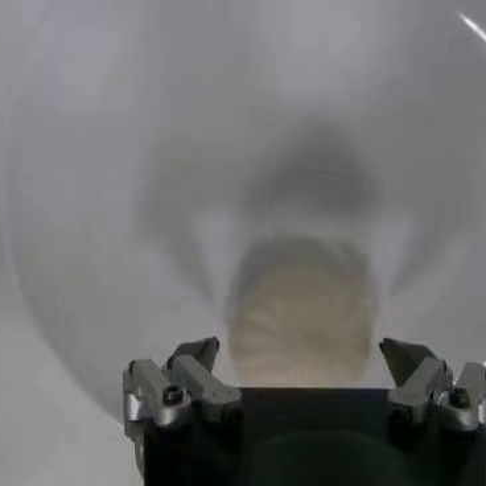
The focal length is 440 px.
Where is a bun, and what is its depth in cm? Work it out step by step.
Position in the image: (303, 311)
Endpoints: (230, 311), (374, 314)
Span in the image = √((374 - 230)² + (314 - 311)²) = 144 px
Physical span ≈ 8.6 cm
Distance from the camera = focal length × physical span / span in the image = 440 × 8.6 / 144 = 26.3 cm
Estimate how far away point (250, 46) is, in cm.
24.6
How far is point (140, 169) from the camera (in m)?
0.25
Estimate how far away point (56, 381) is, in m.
0.26
